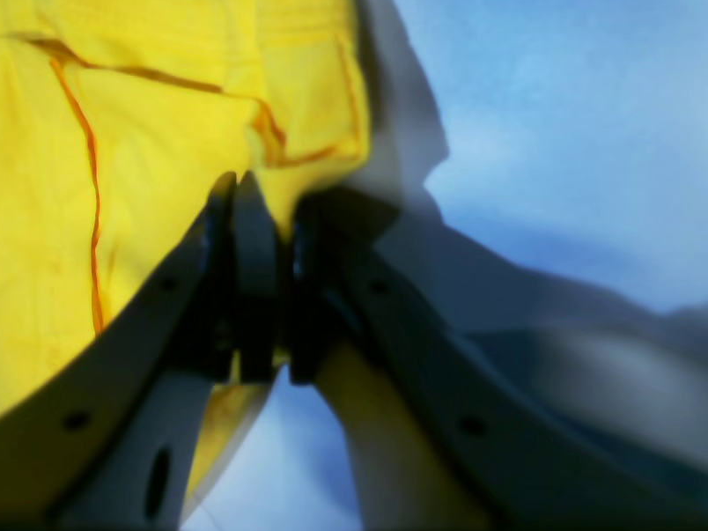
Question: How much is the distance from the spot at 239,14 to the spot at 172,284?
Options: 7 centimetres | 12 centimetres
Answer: 7 centimetres

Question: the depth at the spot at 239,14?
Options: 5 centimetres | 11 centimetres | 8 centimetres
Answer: 11 centimetres

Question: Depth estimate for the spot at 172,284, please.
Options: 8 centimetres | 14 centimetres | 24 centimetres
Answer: 8 centimetres

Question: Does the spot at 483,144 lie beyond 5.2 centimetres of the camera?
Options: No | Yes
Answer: Yes

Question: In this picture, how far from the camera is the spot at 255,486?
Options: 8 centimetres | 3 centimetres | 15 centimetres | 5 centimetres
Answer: 15 centimetres

